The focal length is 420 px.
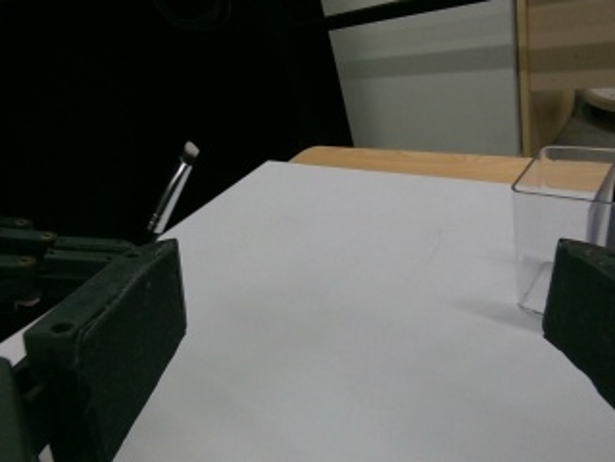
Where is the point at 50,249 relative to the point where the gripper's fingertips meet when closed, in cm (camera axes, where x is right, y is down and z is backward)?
(-14.1, 0.3, -10.1)

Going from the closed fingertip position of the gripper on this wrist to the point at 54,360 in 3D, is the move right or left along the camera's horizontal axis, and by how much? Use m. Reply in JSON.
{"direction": "left", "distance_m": 0.049}

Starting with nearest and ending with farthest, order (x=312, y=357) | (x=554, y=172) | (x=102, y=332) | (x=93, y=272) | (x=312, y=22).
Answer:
(x=102, y=332)
(x=93, y=272)
(x=554, y=172)
(x=312, y=357)
(x=312, y=22)

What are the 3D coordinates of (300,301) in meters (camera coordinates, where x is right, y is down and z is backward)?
(-0.005, 0.063, -0.378)

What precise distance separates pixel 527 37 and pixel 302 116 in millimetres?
804

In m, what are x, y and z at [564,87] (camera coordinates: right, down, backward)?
(0.812, -0.453, -1.276)

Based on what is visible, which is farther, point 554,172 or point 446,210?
point 446,210

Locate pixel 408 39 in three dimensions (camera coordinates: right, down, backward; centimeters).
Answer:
(36.6, -69.2, -148.8)

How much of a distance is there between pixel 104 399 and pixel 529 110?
1.584m

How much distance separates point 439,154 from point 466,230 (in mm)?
214

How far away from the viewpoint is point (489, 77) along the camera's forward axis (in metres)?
1.384

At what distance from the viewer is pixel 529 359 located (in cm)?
26.1

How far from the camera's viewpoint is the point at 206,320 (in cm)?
39.8

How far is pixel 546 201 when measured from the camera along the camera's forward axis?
23.0 centimetres

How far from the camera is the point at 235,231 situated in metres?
0.524

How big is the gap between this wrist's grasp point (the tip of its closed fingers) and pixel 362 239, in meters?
0.318

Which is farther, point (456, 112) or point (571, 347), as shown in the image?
point (456, 112)

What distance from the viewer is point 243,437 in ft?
0.922

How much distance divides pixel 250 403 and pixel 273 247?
197 millimetres

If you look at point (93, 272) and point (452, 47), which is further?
point (452, 47)

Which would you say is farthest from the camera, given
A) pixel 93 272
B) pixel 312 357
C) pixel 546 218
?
pixel 312 357

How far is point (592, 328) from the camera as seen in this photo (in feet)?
0.266

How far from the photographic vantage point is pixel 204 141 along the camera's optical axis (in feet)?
4.969

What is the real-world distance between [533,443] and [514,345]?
0.067 meters

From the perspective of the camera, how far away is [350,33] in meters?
1.621

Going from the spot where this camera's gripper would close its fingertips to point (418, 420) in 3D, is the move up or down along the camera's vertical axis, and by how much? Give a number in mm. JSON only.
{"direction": "down", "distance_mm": 109}

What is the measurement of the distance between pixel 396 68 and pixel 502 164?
3.986 ft
